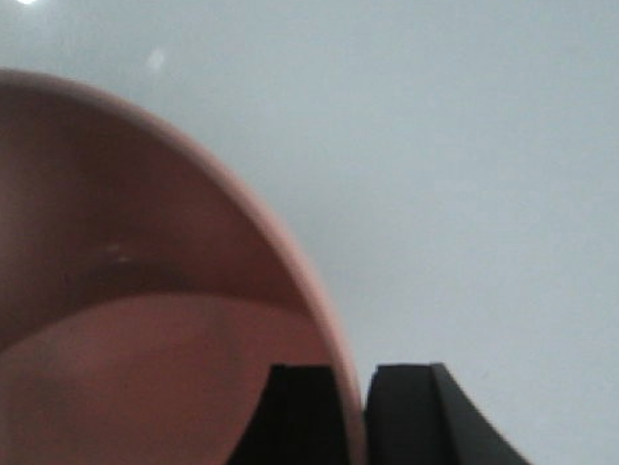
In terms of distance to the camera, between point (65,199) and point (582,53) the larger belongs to point (582,53).
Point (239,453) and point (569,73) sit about 26.9 centimetres from each other.
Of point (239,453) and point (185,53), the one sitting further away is point (185,53).
